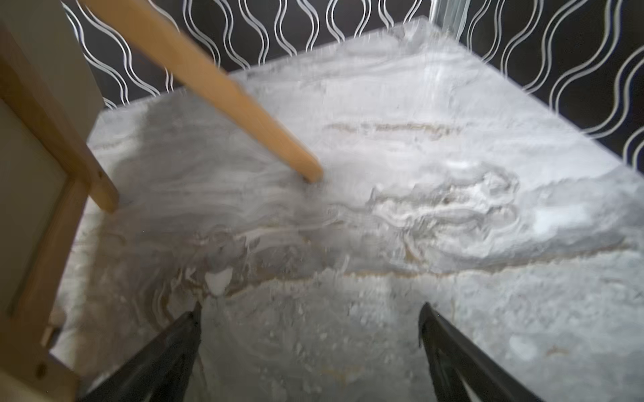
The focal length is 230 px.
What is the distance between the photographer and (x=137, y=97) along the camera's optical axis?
0.389 m

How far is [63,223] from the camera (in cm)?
14.9

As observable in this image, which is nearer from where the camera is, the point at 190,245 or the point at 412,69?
the point at 190,245

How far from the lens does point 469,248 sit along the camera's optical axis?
14.3 centimetres

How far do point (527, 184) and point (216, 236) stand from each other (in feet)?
0.775

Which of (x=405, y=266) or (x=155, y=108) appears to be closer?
(x=405, y=266)

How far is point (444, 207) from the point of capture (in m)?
0.162

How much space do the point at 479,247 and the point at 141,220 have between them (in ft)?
0.889

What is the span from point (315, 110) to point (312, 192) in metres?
0.110

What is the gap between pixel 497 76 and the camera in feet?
0.773

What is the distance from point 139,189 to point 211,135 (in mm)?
91

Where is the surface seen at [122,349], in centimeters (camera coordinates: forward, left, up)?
(14.5, 12.3, -9.2)

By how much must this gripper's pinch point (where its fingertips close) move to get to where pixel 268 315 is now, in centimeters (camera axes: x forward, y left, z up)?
(4.6, 2.8, -1.9)

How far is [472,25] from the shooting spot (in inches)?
12.41

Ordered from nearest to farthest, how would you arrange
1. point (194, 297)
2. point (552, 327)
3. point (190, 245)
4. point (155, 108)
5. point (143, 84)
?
point (552, 327)
point (194, 297)
point (190, 245)
point (155, 108)
point (143, 84)

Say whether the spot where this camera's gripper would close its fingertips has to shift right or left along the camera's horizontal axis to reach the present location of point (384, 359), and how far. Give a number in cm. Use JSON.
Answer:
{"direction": "right", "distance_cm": 3.8}

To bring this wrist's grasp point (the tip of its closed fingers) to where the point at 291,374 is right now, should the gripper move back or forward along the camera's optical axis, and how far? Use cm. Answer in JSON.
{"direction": "forward", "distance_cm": 2.7}

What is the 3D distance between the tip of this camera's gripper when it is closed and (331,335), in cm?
4.3

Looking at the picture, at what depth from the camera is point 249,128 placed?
158 mm

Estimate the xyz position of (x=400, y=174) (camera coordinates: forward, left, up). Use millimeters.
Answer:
(184, -73, 17)

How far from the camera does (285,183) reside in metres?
0.201

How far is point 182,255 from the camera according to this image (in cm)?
17.8

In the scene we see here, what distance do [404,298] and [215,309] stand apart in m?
0.121

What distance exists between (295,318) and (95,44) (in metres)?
0.468

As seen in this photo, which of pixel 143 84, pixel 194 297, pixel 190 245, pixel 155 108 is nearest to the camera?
pixel 194 297

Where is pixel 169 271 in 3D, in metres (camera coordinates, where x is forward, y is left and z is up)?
(0.172, 0.109, -0.053)

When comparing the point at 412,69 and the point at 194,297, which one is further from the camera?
the point at 412,69
